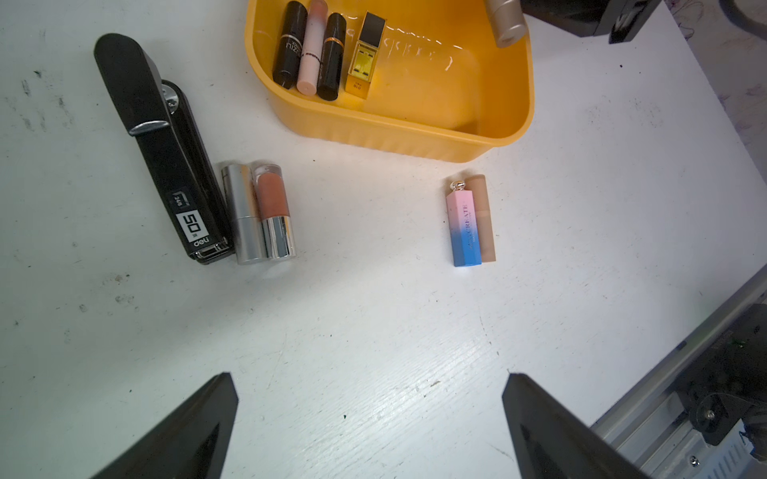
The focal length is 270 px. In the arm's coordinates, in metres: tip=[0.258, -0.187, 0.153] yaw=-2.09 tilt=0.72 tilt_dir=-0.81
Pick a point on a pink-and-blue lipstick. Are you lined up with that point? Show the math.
Pink-and-blue lipstick: pixel (463, 228)
Where the gripper would land if lowered vertically: (338, 336)
Gap right in the picture ≈ 0.114 m
Gap up in the picture ≈ 0.092 m
Picture right, in the arm's axes = (cos(yaw), sin(yaw)) = (cos(-2.09), sin(-2.09)) = (-0.496, -0.868)
Picture up, in the arm's axes = (-sin(yaw), cos(yaw)) = (0.868, -0.496)
Move = gap right × picture right + gap up × picture up = 0.114 × (-0.496, -0.868) + 0.092 × (0.868, -0.496) = (0.023, -0.145) m
New position = tip + move = (0.258, -0.187) + (0.023, -0.145) = (0.281, -0.332) m
Distance to move = √(0.023² + (-0.145)²) = 0.147 m
Lined up (within 0.02 m)? 0.147 ≥ 0.02, so no
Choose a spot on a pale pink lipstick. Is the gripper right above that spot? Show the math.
Pale pink lipstick: pixel (311, 48)
Where the gripper would land if lowered vertically: (338, 336)
Gap right in the picture ≈ -0.035 m
Gap up in the picture ≈ 0.240 m
Picture right, in the arm's axes = (cos(yaw), sin(yaw)) = (cos(-2.09), sin(-2.09)) = (-0.496, -0.868)
Picture up, in the arm's axes = (-sin(yaw), cos(yaw)) = (0.868, -0.496)
Move = gap right × picture right + gap up × picture up = -0.035 × (-0.496, -0.868) + 0.240 × (0.868, -0.496) = (0.226, -0.089) m
New position = tip + move = (0.258, -0.187) + (0.226, -0.089) = (0.484, -0.276) m
Distance to move = √(0.226² + (-0.089)²) = 0.243 m
Lined up (within 0.02 m)? 0.243 ≥ 0.02, so no
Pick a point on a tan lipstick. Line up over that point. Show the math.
Tan lipstick: pixel (486, 219)
Where the gripper would land if lowered vertically: (338, 336)
Gap right in the picture ≈ 0.140 m
Gap up in the picture ≈ 0.100 m
Picture right, in the arm's axes = (cos(yaw), sin(yaw)) = (cos(-2.09), sin(-2.09)) = (-0.496, -0.868)
Picture up, in the arm's axes = (-sin(yaw), cos(yaw)) = (0.868, -0.496)
Move = gap right × picture right + gap up × picture up = 0.140 × (-0.496, -0.868) + 0.100 × (0.868, -0.496) = (0.017, -0.171) m
New position = tip + move = (0.258, -0.187) + (0.017, -0.171) = (0.275, -0.358) m
Distance to move = √(0.017² + (-0.171)²) = 0.172 m
Already lined up (within 0.02 m)? 0.172 ≥ 0.02, so no
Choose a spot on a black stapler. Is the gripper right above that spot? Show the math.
Black stapler: pixel (165, 157)
Where the gripper would land if lowered vertically: (338, 336)
Gap right in the picture ≈ -0.125 m
Gap up in the picture ≈ 0.118 m
Picture right, in the arm's axes = (cos(yaw), sin(yaw)) = (cos(-2.09), sin(-2.09)) = (-0.496, -0.868)
Picture up, in the arm's axes = (-sin(yaw), cos(yaw)) = (0.868, -0.496)
Move = gap right × picture right + gap up × picture up = -0.125 × (-0.496, -0.868) + 0.118 × (0.868, -0.496) = (0.164, 0.050) m
New position = tip + move = (0.258, -0.187) + (0.164, 0.050) = (0.422, -0.137) m
Distance to move = √(0.164² + 0.050²) = 0.171 m
Lined up (within 0.02 m)? 0.171 ≥ 0.02, so no
